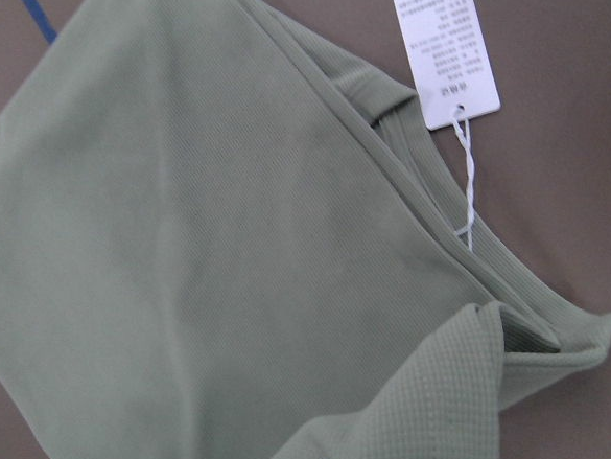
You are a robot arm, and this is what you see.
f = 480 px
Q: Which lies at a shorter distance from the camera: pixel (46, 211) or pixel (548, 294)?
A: pixel (548, 294)
